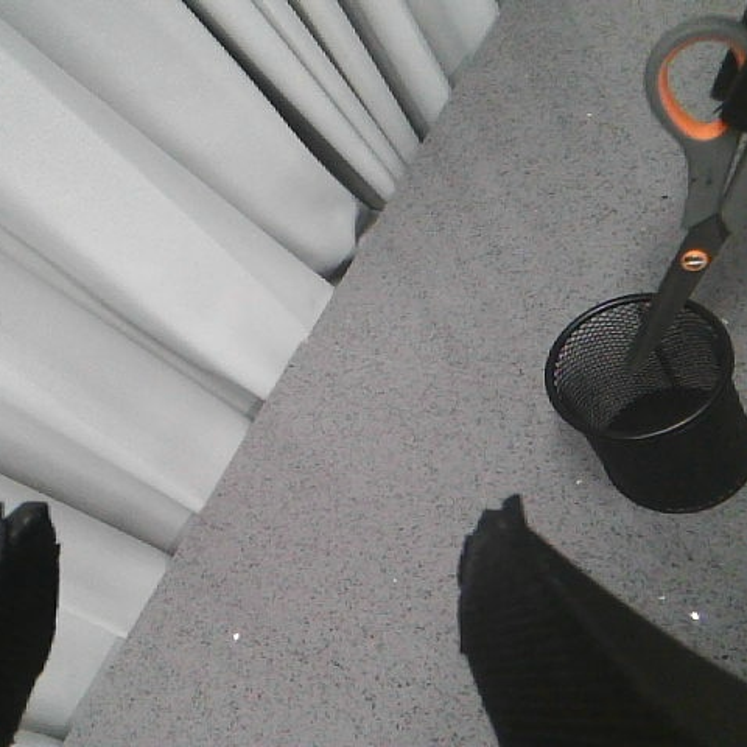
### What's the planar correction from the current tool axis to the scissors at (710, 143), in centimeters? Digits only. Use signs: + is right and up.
[18.2, 3.8]

